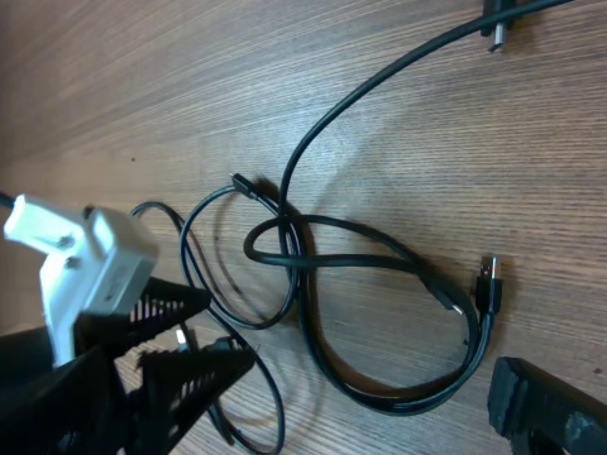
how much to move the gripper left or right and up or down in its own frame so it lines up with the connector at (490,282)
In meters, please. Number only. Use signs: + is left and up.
(-0.103, -0.053)

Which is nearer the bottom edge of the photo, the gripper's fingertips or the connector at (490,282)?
the gripper's fingertips

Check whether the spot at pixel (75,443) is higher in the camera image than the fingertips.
no

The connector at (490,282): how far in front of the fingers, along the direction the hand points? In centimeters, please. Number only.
12.5

